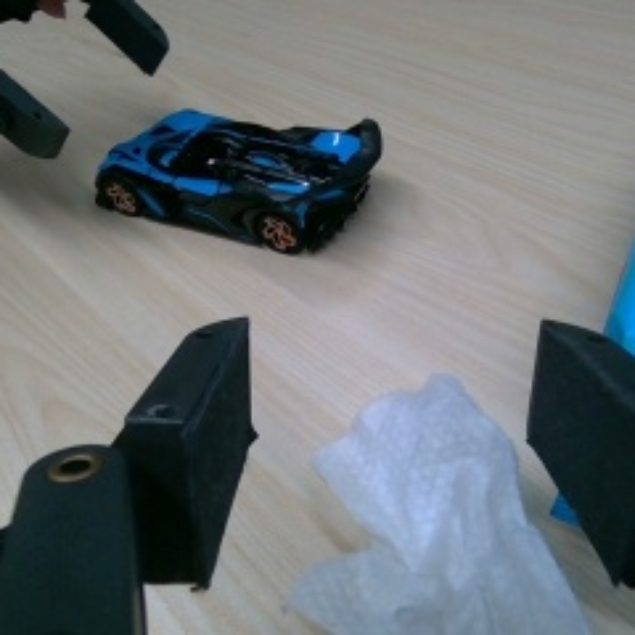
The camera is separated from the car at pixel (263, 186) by 24.8 centimetres.
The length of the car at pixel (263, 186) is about 13.0 centimetres.
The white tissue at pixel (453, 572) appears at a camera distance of 13.6 centimetres.
